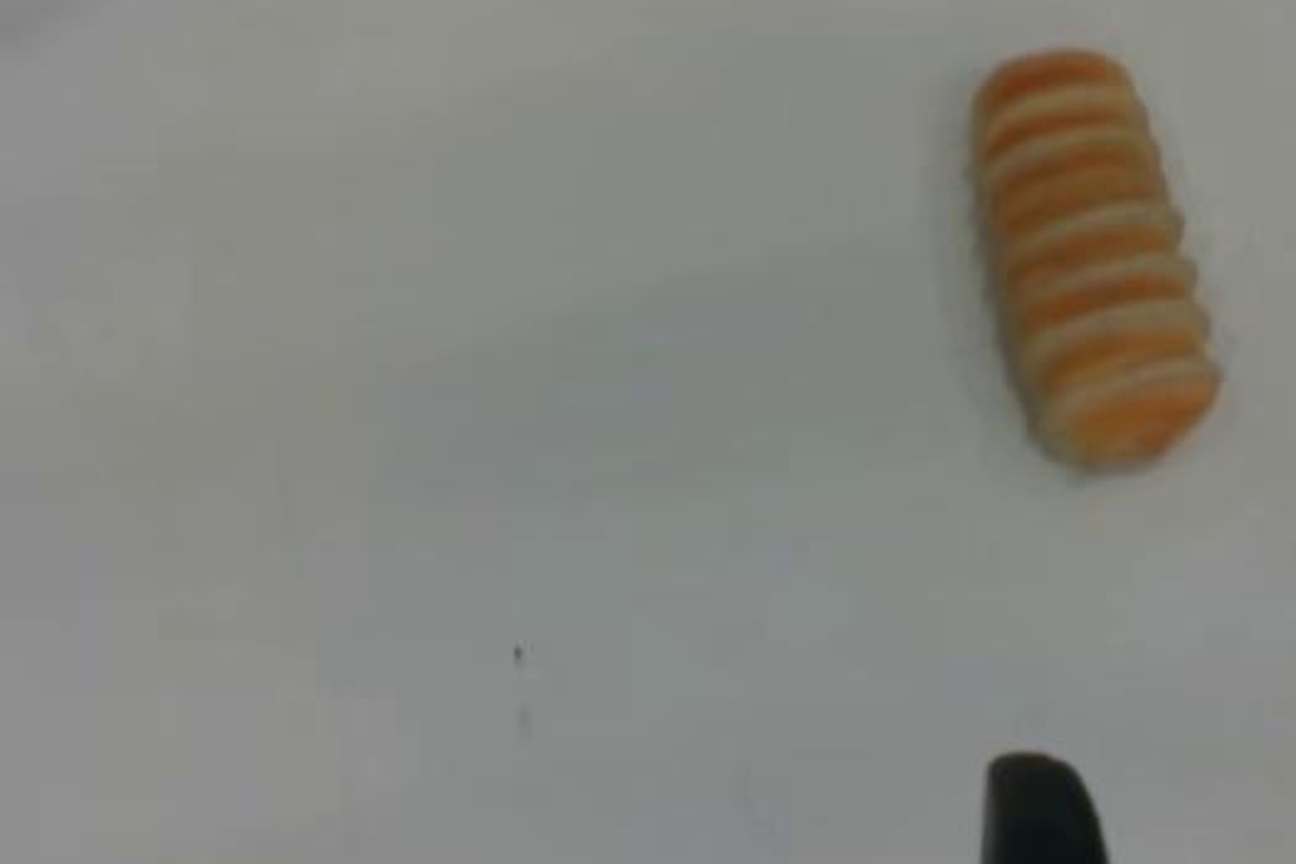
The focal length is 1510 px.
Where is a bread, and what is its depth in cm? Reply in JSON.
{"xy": [1104, 322], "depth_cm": 48.6}
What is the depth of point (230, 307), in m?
0.550
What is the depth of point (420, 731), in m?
0.496
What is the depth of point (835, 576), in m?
0.505
